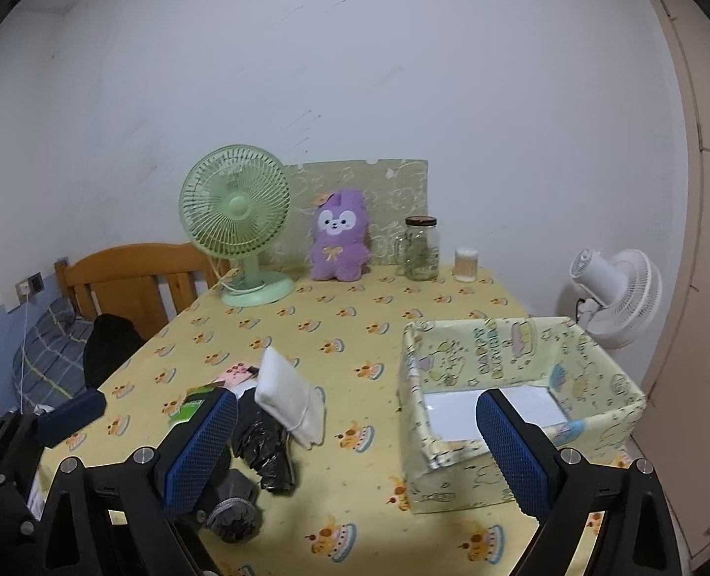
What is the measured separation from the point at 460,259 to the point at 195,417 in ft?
2.168

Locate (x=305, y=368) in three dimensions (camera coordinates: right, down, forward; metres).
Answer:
(-0.068, 0.109, 0.399)

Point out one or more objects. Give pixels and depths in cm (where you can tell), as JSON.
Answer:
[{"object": "glass jar", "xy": [421, 247]}, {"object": "green desk fan", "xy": [234, 214], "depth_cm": 49.9}, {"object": "table", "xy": [359, 313], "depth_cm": 55.2}, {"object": "wooden headboard", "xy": [132, 276], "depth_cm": 85.4}, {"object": "white fan", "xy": [615, 296], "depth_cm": 56.9}]

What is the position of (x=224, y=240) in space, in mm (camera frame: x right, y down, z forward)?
(-240, -89, 520)

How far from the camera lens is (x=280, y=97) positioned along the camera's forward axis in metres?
0.665

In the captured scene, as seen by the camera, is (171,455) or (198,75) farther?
(198,75)

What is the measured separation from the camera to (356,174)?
735mm

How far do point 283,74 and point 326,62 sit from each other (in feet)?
0.384

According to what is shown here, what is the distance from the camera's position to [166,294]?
886 millimetres

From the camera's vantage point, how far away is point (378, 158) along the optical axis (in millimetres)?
716

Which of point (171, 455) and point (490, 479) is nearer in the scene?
point (171, 455)

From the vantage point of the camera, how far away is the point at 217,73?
0.634 metres

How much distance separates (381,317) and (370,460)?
29.9 cm

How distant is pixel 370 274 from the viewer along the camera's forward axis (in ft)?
2.459

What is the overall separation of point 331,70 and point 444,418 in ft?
2.603

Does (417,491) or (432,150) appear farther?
(432,150)

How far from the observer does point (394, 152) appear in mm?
705

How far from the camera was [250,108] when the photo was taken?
677 mm
